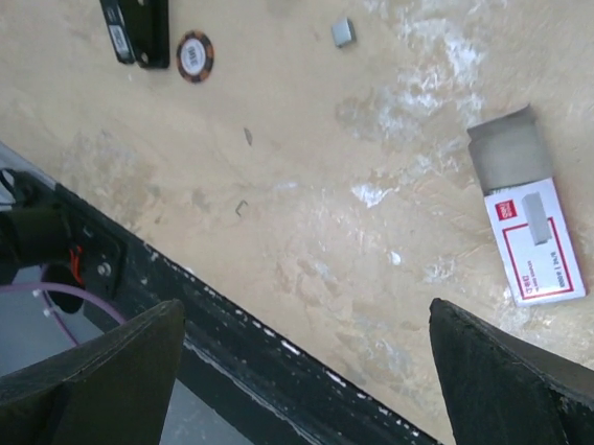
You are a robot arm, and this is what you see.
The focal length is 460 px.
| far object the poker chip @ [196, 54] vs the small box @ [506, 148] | poker chip |
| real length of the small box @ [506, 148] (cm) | 10.7 |
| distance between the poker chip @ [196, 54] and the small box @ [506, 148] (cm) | 25.2 |
